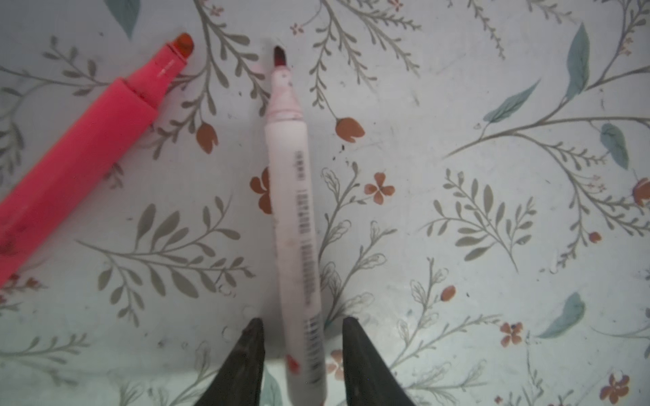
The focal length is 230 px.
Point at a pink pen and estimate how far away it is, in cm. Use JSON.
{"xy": [73, 165], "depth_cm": 7.7}
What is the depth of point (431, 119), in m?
0.095
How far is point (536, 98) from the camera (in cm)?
9.8
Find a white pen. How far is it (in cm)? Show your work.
Location: (294, 217)
Endpoints: (274, 227), (314, 224)
Span in the image = √((314 - 274)² + (227 - 224)²) = 40 px
Actual span ≈ 1.5 cm
Distance from the camera = focal length × actual span / span in the image = 230 × 1.5 / 40 = 8.6 cm
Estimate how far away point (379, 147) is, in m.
0.095
